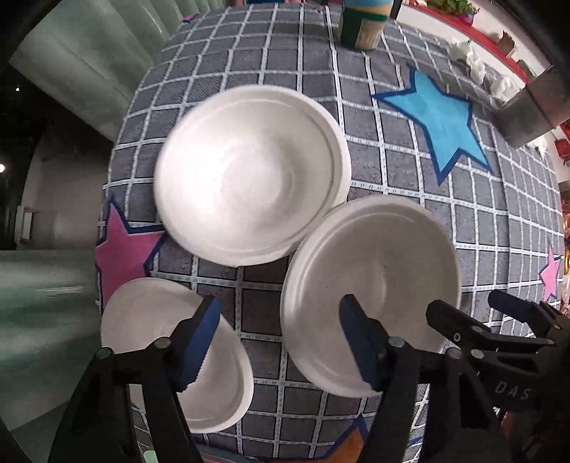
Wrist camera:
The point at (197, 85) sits 17.8 centimeters from the camera.
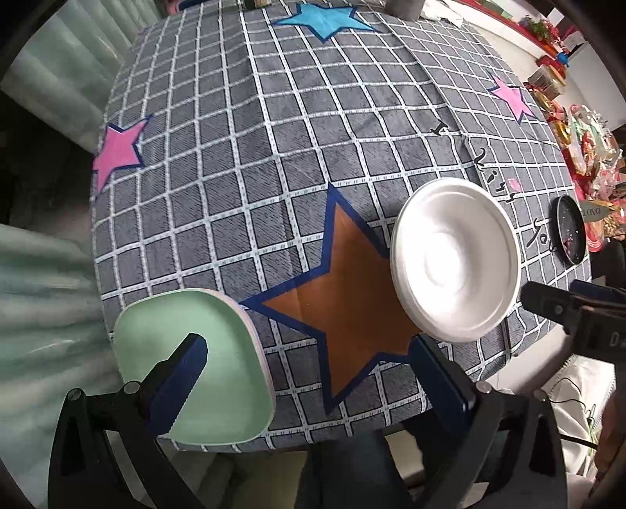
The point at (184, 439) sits 16.0 centimeters from the camera.
